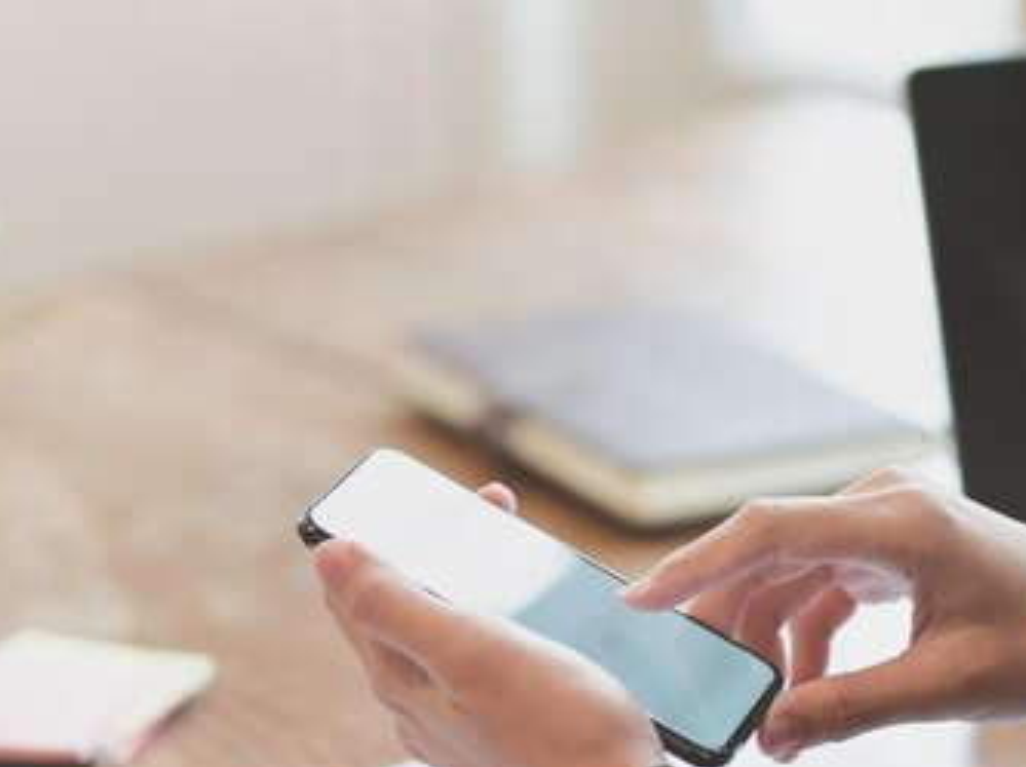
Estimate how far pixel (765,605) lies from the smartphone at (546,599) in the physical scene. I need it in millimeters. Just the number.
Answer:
66
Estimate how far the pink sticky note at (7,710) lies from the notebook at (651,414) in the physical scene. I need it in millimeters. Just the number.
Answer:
335
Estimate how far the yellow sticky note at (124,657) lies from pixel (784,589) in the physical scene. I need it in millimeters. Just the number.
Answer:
277
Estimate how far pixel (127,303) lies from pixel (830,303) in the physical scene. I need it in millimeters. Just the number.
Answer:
315
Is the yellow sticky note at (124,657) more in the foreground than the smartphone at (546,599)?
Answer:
No.
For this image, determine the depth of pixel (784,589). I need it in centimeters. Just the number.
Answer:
120.2
